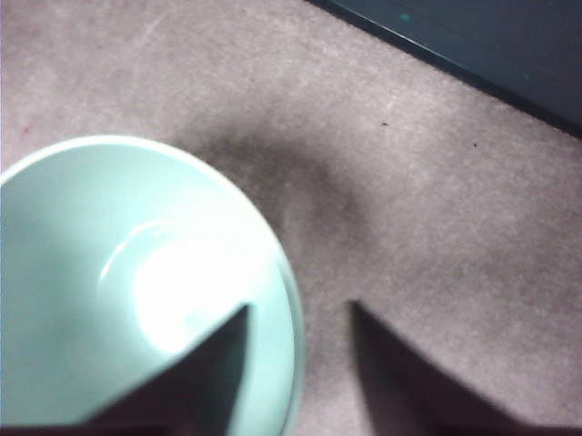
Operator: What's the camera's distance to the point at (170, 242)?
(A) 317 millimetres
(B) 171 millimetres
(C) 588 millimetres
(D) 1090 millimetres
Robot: (B)
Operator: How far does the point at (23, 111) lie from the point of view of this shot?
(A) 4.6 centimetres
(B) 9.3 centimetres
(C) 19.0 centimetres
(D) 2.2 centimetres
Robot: (C)
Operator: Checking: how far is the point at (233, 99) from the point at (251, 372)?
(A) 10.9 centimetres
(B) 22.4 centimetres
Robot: (A)
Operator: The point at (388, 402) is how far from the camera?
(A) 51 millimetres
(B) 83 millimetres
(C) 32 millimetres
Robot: (B)
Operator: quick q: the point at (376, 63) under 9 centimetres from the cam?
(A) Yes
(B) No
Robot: (B)
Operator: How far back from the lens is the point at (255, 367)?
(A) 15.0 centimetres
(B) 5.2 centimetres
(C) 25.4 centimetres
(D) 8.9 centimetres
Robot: (A)
